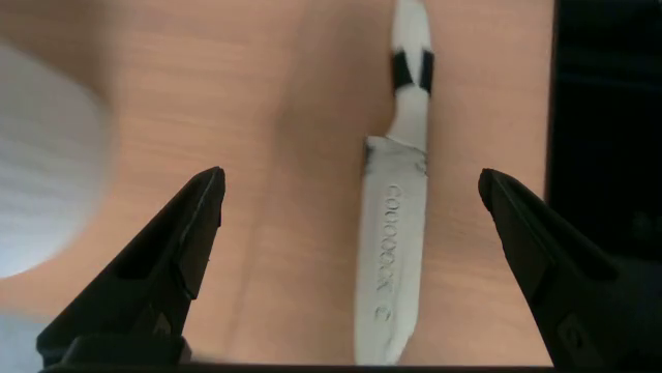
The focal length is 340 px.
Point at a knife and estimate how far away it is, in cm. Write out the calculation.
Location: (392, 238)
Opposite edges: (364, 181), (426, 185)
Span in pixels = √((426 − 364)² + (185 − 181)²) = 62 px
True span ≈ 4.6 cm
Distance from the camera = focal length × true span ÷ span in pixels = 340 × 4.6 ÷ 62 = 25.2 cm
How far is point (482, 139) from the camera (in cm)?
27.6
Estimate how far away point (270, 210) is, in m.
0.267
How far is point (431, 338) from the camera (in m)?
0.236
